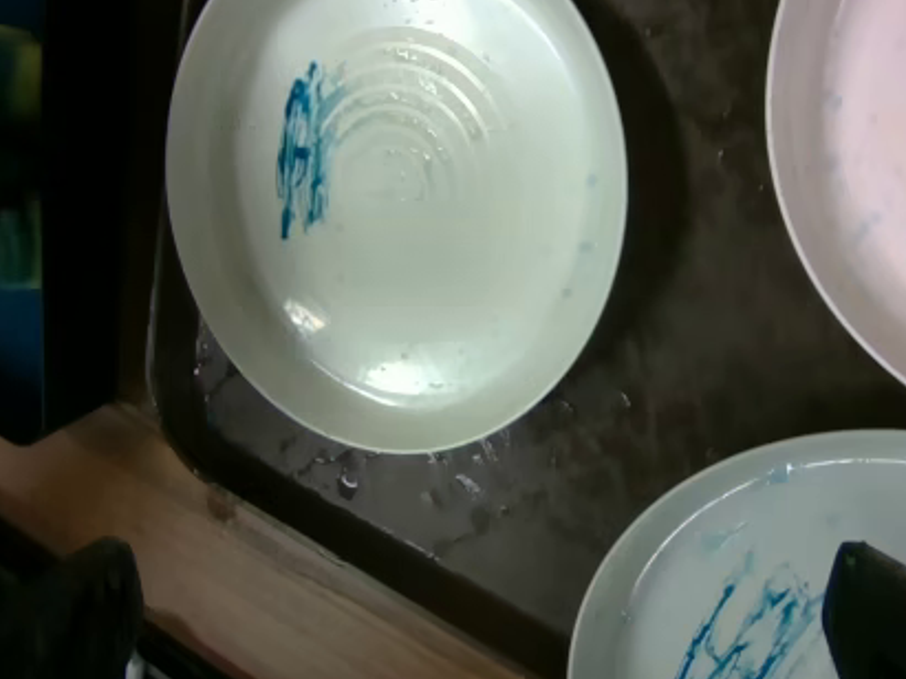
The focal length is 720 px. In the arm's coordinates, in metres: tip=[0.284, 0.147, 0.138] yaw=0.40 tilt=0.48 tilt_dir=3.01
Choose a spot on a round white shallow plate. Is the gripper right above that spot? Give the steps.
Round white shallow plate: at (397, 151)
Spot straight below the gripper: (675, 343)
Error right in the image ≈ -0.099 m
Error up in the image ≈ 0.060 m
Image right, in the arm's axes = (cos(yaw), sin(yaw)) = (cos(0.40), sin(0.40)) = (0.921, 0.389)
Image up, in the arm's axes = (-sin(yaw), cos(yaw)) = (-0.389, 0.921)
Move = error right × image right + error up × image up = -0.099 × (0.921, 0.389) + 0.060 × (-0.389, 0.921) = (-0.115, 0.017) m
Target = tip + move = (0.284, 0.147) + (-0.115, 0.017) = (0.169, 0.164) m
Distance to move = √((-0.115)² + 0.017²) = 0.116 m
Lined up (within 0.02 m)? 0.116 ≥ 0.02, so no
